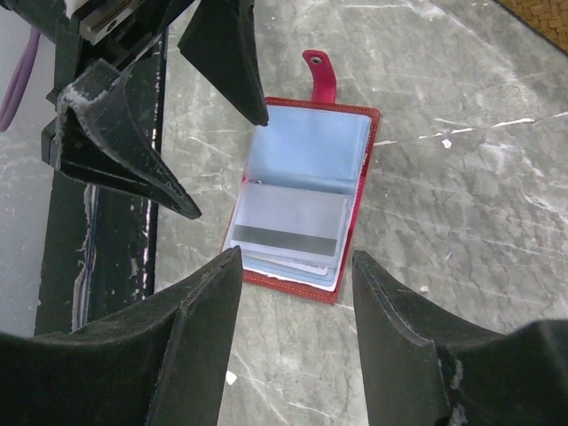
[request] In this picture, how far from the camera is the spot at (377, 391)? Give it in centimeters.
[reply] about 9.0 centimeters
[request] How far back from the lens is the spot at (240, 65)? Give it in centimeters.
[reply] about 24.4 centimeters
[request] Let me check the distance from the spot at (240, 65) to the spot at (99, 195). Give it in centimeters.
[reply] about 22.0 centimeters
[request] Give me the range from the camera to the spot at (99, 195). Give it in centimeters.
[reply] about 38.4 centimeters
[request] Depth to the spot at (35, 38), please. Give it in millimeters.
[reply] about 475 millimeters
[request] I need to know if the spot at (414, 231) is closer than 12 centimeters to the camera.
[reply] no
